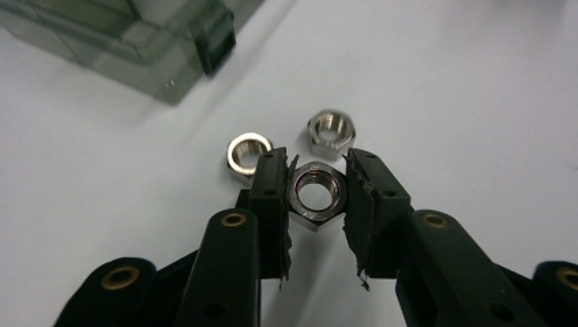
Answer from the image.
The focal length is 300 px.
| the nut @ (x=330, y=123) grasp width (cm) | 2.0 |
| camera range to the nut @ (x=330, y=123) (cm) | 14.1 |
